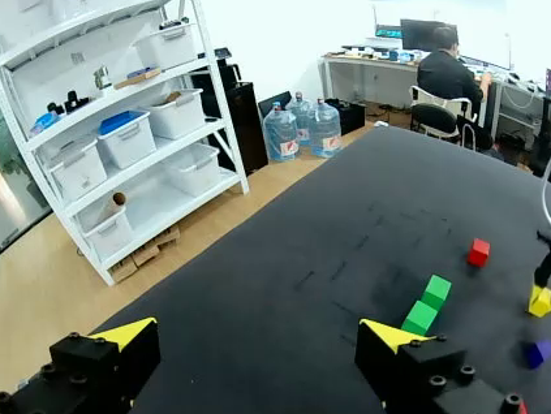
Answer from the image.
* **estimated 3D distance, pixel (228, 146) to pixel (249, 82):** 0.50 m
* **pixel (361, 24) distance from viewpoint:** 2.74 m
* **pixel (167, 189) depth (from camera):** 1.80 m
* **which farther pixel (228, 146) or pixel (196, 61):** pixel (228, 146)
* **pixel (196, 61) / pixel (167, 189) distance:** 0.89 m
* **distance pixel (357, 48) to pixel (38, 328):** 3.74 m
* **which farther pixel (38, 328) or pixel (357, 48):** pixel (357, 48)
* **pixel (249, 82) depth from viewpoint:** 1.83 m
